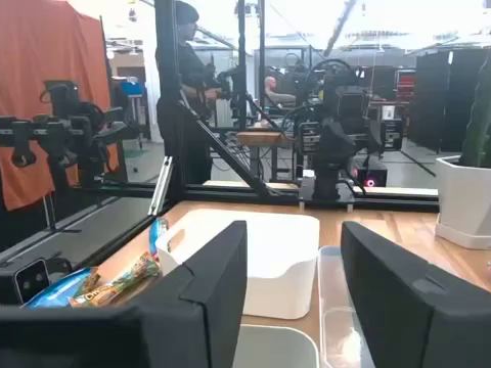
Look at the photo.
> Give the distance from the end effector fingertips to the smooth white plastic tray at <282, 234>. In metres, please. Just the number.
0.393
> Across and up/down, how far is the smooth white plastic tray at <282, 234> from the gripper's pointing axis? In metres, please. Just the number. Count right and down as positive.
(0.009, 0.190)
